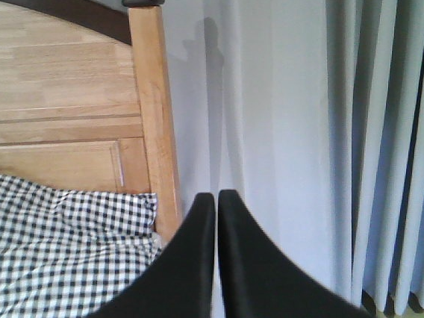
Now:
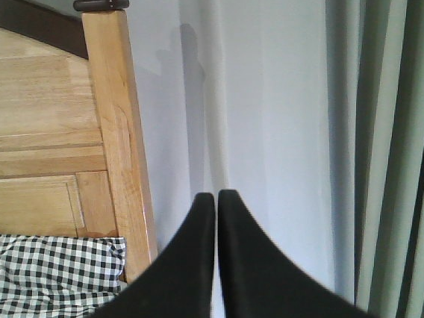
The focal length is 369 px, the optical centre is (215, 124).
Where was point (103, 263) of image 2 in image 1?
[138, 213]
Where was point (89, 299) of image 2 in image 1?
[128, 240]
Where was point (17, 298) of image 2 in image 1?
[71, 237]
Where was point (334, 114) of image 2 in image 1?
[333, 96]
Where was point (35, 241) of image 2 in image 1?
[84, 194]
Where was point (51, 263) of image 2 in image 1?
[97, 211]
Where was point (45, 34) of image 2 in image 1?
[98, 25]
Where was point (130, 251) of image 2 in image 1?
[160, 205]
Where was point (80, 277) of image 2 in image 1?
[121, 223]
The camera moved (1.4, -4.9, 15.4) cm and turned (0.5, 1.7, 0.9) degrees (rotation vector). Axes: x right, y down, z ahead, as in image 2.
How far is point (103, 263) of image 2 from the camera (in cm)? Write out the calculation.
Same point in image 1: (138, 213)
Lens distortion: small
With the camera's turn undone = (138, 213) rotated by (-0.5, -1.7, -0.9) degrees = (128, 218)
Disparity in y = 218 - 263 = -45 px
Pixels from centre = 218 - 124 = 94 px
Depth = (focal length * move down - pixels from centre * move ahead) / disparity = (369 * (-4.9) - 94 * 15.4) / (-45) = (-1808.1 - 1447.6) / (-45) = -3255.7 / (-45) = 72.3 cm
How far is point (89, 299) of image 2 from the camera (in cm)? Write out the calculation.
Same point in image 1: (128, 240)
Lens distortion: small
With the camera's turn undone = (128, 240) rotated by (-0.5, -1.7, -0.9) degrees = (118, 246)
Disparity in y = 246 - 299 = -53 px
Pixels from centre = 246 - 124 = 122 px
Depth = (focal length * move down - pixels from centre * move ahead) / disparity = (369 * (-4.9) - 122 * 15.4) / (-53) = (-1808.1 - 1878.8) / (-53) = -3686.9 / (-53) = 69.6 cm
